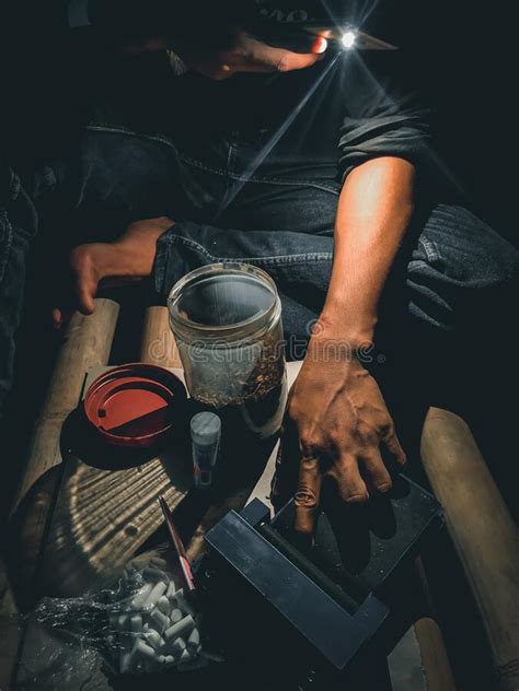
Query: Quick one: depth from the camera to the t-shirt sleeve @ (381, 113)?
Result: It's 69.9 centimetres away.
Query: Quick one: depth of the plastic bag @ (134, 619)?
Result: It's 44.9 centimetres away.
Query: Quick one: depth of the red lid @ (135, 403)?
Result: It's 56.3 centimetres away.
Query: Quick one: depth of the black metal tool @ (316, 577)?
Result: It's 42.3 centimetres away.
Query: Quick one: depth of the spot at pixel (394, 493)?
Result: It's 48.2 centimetres away.
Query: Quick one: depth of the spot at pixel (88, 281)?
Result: It's 79.0 centimetres away.
